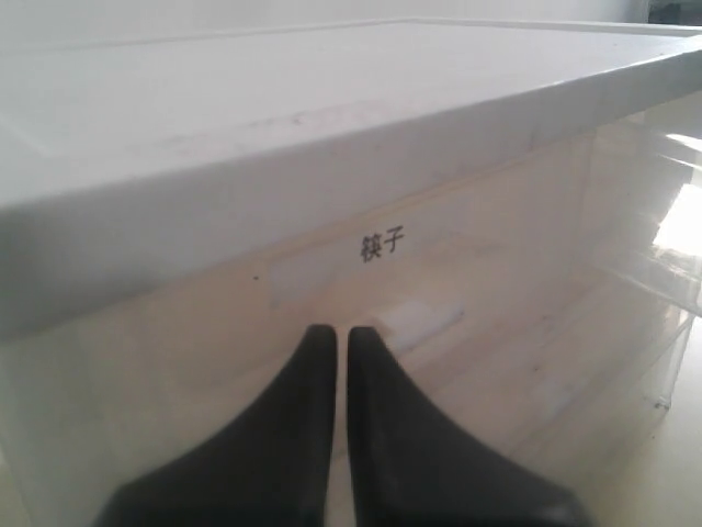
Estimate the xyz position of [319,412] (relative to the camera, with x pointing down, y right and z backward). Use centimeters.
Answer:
(2.6, -0.4, -8.1)

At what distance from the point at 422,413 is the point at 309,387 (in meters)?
0.019

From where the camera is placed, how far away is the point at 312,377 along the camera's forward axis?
0.296 feet

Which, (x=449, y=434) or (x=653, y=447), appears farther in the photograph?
(x=653, y=447)

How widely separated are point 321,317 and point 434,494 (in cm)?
8.3

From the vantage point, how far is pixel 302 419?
0.077 meters

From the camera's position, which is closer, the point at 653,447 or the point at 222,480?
the point at 222,480

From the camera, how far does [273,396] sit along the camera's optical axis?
0.272 feet

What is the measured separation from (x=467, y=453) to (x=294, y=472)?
0.85 inches

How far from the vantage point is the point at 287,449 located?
0.068m

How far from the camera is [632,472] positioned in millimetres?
301

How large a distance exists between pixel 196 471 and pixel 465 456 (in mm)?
32

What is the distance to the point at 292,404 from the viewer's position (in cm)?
8.1

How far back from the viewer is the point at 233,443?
0.226ft

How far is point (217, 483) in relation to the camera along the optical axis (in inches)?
2.23

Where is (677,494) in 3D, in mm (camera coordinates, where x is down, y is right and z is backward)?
(136, 175, -290)

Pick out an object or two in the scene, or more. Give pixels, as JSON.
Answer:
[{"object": "label", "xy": [384, 245]}, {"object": "small white tab handle", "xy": [417, 321]}]

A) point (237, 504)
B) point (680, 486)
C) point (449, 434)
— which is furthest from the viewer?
point (680, 486)
